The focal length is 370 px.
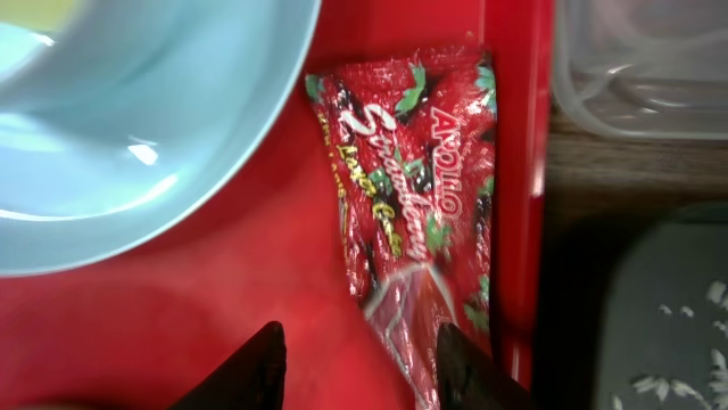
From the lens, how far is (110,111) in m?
0.12

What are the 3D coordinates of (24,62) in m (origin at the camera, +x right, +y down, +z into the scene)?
(-0.108, -0.045, 0.117)

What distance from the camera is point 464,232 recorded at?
116mm

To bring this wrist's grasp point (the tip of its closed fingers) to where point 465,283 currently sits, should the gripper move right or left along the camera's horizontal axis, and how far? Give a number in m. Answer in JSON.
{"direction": "right", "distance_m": 0.033}

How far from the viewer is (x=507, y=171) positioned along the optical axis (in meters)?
0.12

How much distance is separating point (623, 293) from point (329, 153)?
112 millimetres

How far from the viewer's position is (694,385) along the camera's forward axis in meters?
0.13

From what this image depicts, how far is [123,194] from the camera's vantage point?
11.6 cm

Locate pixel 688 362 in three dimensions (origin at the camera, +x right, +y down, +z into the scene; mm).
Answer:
(115, 56, 129)

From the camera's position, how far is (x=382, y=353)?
0.13 m

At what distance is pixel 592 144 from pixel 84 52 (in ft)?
0.56

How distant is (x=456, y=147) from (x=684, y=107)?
0.08m

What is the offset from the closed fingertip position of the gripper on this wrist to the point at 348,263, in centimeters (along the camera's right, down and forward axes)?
(-0.4, -1.5, 2.9)

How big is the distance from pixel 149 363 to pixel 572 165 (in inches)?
6.44

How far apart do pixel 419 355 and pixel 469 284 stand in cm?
2.8

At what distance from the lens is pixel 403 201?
0.12 meters

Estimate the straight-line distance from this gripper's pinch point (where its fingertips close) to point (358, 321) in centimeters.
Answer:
3.6

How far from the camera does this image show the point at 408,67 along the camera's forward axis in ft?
0.39

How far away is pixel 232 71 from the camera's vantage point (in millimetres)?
115

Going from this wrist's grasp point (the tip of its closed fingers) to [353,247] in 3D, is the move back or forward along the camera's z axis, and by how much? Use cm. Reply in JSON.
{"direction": "forward", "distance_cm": 2.7}

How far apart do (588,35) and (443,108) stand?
0.05 metres

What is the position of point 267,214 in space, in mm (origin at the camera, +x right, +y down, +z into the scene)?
(-32, 4, 127)
